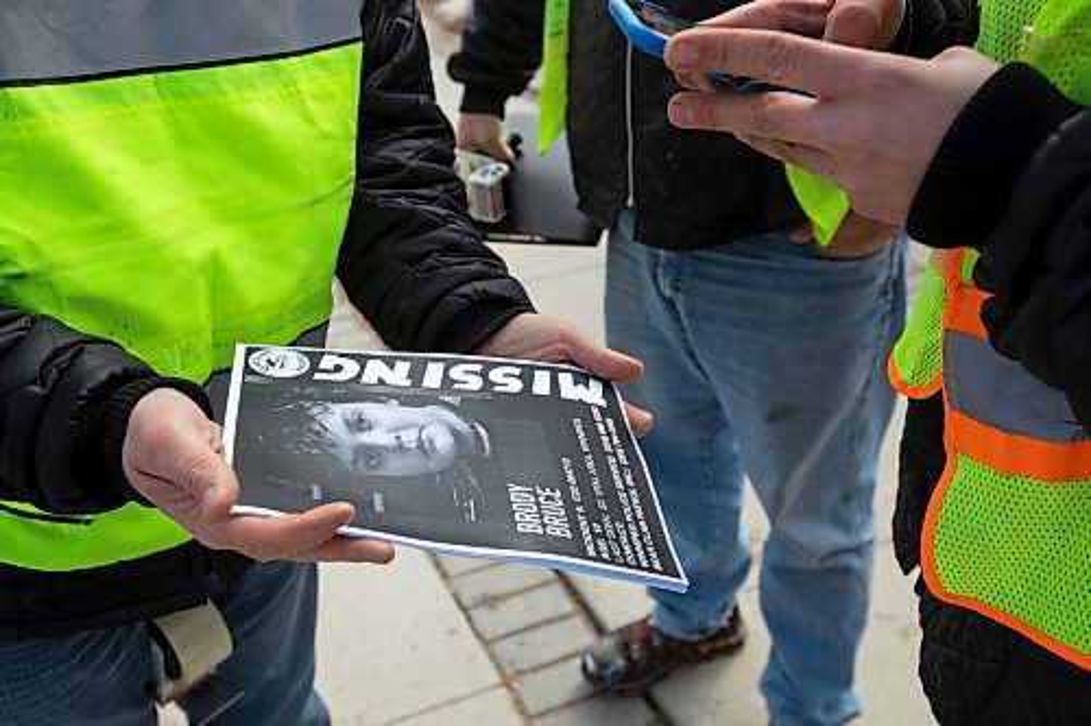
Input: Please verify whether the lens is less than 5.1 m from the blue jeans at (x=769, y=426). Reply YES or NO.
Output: YES
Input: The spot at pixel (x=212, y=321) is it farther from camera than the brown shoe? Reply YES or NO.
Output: NO
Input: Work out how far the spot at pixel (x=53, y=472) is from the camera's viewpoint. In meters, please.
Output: Somewhere near 1.99 m.
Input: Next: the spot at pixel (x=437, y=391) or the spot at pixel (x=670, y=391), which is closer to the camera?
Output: The spot at pixel (x=437, y=391) is closest.
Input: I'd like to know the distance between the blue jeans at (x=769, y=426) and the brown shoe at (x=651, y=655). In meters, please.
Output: Around 0.58 m.
